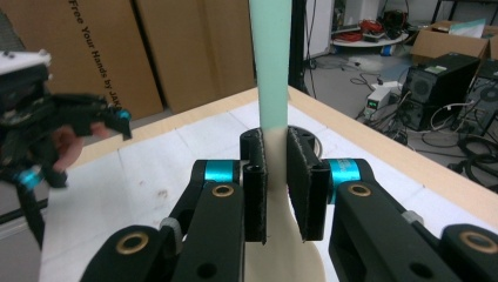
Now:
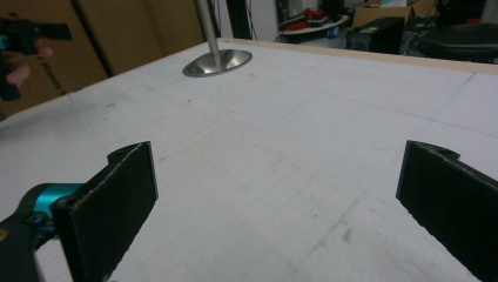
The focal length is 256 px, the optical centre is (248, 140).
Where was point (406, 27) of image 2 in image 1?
[482, 73]
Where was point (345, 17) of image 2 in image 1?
[406, 35]
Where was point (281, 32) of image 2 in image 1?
[332, 41]
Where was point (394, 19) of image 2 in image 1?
[467, 58]
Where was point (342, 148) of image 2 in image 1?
out of view
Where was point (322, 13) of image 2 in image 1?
[380, 28]
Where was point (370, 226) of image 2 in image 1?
out of view
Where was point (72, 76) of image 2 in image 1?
[118, 67]
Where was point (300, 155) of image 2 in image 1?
out of view
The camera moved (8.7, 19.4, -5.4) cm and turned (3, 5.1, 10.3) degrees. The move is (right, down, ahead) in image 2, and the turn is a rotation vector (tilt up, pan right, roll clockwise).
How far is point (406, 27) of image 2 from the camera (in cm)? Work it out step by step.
Same point in image 1: (482, 73)
Lens distortion: small
With the camera's turn undone = (482, 73) rotated by (-3, -5.1, -10.3) degrees = (427, 56)
Shift in y = 56 − 27 = 29 px
Pixels from centre = 56 − 140 = -84 px
Depth = (focal length × move down − pixels from centre × move ahead) ÷ shift = (256 × 19.4 − (-84) × (-5.4)) ÷ 29 = (4966.4 − 453.6) ÷ 29 = 4512.8 ÷ 29 = 155.6 cm
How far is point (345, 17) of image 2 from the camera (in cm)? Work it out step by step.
Same point in image 1: (406, 35)
Lens distortion: small
With the camera's turn undone = (406, 35) rotated by (-3, -5.1, -10.3) degrees = (355, 32)
Shift in y = 32 − 17 = 15 px
Pixels from centre = 32 − 140 = -108 px
Depth = (focal length × move down − pixels from centre × move ahead) ÷ shift = (256 × 19.4 − (-108) × (-5.4)) ÷ 15 = (4966.4 − 583.2) ÷ 15 = 4383.2 ÷ 15 = 292.2 cm
